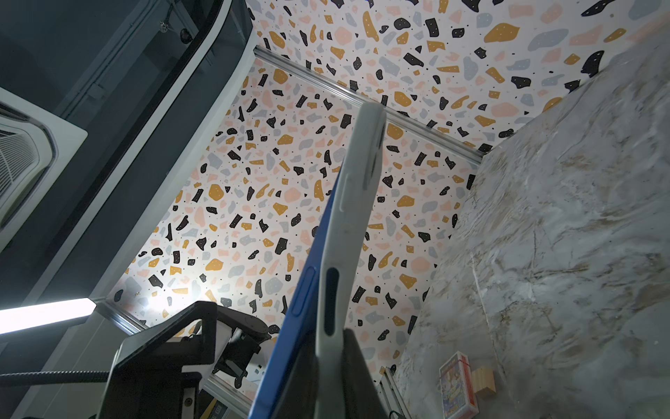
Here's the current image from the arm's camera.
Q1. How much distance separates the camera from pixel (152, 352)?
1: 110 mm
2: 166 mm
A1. 2

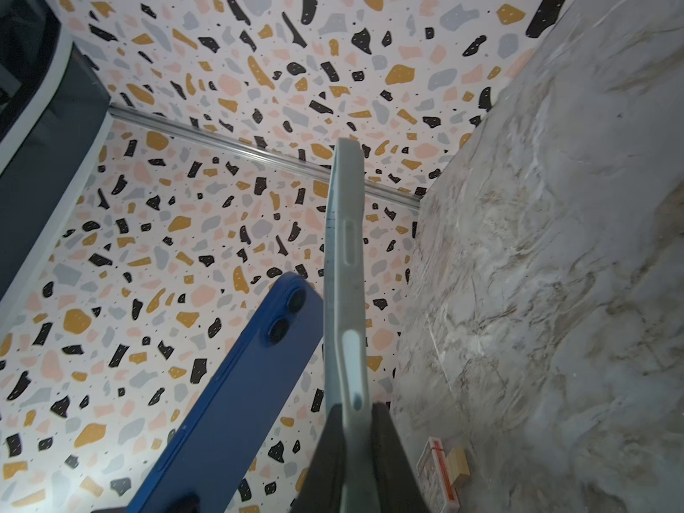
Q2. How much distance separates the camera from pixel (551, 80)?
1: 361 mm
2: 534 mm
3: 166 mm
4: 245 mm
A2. 1

